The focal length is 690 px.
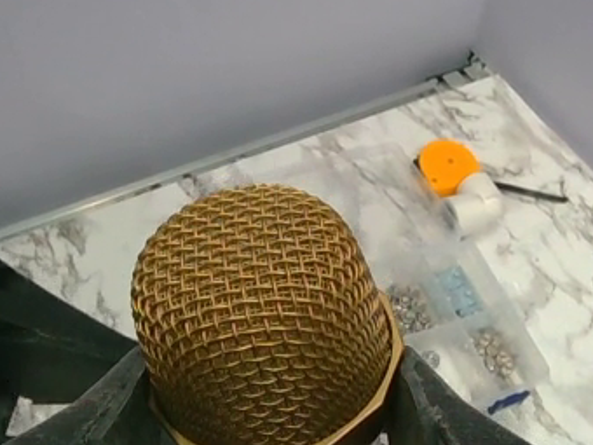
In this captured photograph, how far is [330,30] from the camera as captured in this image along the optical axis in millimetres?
662

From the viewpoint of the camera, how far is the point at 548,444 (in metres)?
0.51

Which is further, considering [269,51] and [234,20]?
[269,51]

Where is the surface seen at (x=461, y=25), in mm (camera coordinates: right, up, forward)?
(179, 213, 754)

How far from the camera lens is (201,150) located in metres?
0.69

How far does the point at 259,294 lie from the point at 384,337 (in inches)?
1.13

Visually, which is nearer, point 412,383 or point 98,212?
point 412,383

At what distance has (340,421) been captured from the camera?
4.36 inches

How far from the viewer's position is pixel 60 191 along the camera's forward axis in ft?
2.09

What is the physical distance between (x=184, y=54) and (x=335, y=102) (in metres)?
0.20

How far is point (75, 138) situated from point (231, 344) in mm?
540

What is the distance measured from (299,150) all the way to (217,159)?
0.08 metres

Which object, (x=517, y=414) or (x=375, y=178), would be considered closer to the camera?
(x=517, y=414)

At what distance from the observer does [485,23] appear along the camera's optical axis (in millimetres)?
764

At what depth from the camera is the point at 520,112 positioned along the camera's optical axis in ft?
2.38

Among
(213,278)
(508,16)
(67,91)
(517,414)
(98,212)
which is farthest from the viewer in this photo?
(508,16)

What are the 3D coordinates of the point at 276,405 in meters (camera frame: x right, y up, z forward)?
(-0.003, -0.029, 0.106)

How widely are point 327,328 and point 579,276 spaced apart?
55.9cm

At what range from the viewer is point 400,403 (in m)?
0.11

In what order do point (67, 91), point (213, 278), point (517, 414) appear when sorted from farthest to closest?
1. point (67, 91)
2. point (517, 414)
3. point (213, 278)

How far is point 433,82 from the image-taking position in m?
0.77

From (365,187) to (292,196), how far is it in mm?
532

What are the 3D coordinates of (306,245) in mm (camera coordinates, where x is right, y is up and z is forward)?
(2, -4, 111)
